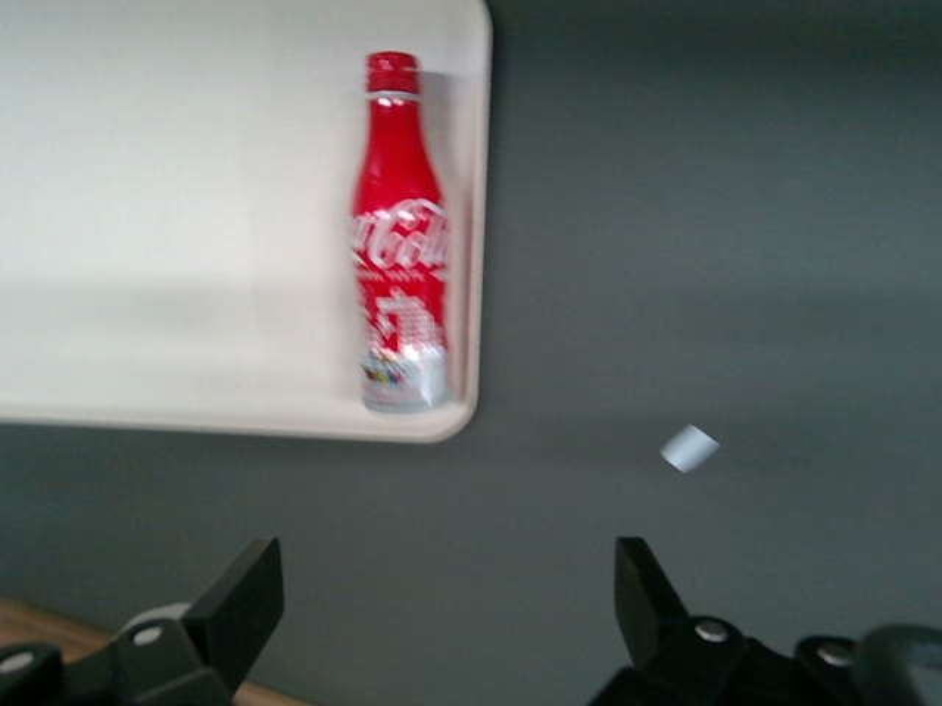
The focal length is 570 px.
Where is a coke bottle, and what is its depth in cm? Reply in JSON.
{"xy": [399, 237], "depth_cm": 30.1}
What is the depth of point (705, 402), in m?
0.362
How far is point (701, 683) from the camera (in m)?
0.079
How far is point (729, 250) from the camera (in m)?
0.340
